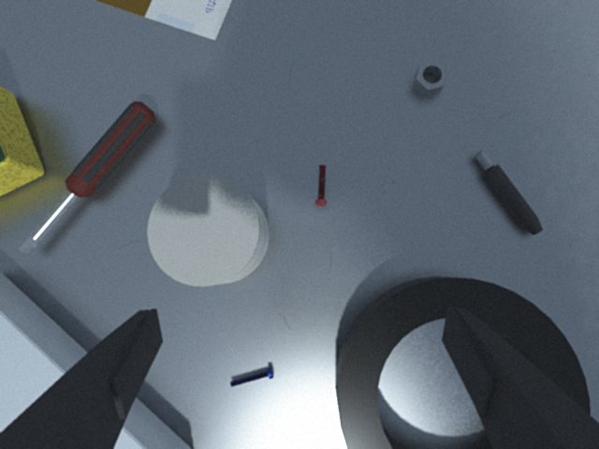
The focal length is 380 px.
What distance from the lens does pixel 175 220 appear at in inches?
7.06

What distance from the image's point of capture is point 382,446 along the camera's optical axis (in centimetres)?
17.2

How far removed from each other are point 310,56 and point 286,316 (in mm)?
151

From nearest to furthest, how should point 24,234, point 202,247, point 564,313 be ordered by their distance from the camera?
point 202,247
point 564,313
point 24,234

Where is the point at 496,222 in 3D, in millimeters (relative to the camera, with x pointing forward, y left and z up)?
(205, -107, 1)

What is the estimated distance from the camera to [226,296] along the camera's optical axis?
0.208 m

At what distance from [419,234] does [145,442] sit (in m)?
0.173

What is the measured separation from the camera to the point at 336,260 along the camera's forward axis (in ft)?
0.680

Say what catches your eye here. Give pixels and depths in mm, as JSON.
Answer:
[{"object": "plug", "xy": [509, 195], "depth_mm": 198}, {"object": "bolt", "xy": [254, 378], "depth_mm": 198}, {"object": "screwdriver", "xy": [97, 165], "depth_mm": 206}, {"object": "cylinder", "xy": [207, 231], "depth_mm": 178}]

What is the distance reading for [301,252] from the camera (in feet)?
0.685

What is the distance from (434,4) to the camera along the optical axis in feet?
0.728

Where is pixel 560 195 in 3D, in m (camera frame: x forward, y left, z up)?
(0.204, -0.141, 0.015)

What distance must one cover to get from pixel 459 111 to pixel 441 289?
0.103 metres

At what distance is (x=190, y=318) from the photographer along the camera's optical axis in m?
0.208

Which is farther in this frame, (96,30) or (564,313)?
(96,30)

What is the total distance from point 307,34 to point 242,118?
0.064 m

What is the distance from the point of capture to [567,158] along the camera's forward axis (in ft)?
0.678

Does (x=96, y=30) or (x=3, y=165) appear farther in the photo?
(x=96, y=30)
